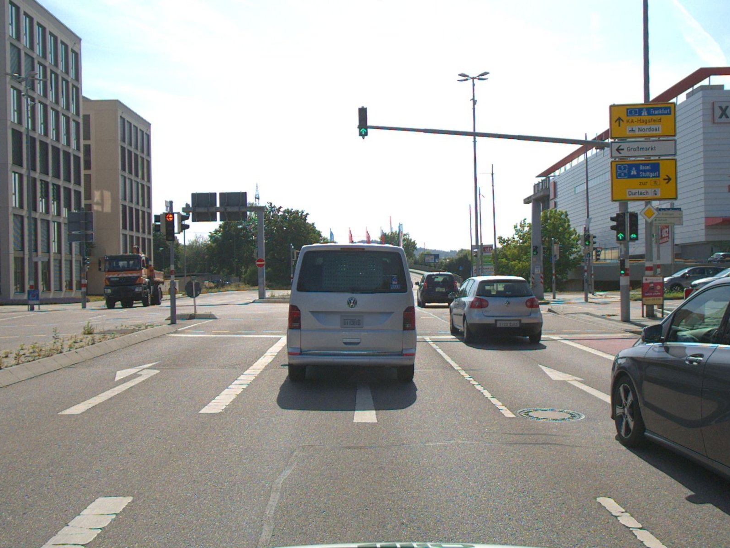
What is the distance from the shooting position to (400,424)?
7.65 meters

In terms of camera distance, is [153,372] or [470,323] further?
[470,323]

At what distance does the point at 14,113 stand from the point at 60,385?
62341 millimetres

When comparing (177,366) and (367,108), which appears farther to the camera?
(367,108)

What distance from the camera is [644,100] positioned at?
941 inches

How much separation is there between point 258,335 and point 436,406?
10.00m

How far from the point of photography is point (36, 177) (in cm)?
6824

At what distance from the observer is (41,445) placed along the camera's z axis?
21.7 ft

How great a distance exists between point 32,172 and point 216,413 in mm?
66655

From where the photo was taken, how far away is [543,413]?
27.4 feet

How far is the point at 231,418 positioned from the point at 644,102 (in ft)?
66.8

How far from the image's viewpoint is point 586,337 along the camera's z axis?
57.4 ft

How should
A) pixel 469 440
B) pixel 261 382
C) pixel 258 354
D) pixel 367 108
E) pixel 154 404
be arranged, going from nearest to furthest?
pixel 469 440
pixel 154 404
pixel 261 382
pixel 258 354
pixel 367 108

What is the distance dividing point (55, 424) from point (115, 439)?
1.10m

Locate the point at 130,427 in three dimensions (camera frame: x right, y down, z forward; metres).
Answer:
(-2.35, 1.46, 7.43)

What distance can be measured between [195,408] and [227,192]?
41.3 m

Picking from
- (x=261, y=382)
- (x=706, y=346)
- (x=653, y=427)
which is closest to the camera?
(x=706, y=346)

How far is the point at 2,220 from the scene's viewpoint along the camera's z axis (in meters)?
62.9

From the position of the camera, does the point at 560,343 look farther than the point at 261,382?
Yes

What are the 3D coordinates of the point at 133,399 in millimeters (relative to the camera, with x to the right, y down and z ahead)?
(-2831, 1463, 9064)

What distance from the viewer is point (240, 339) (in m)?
16.9

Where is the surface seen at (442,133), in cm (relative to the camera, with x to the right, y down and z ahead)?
(239, -412, 2262)

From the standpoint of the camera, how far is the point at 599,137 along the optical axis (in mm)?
22516
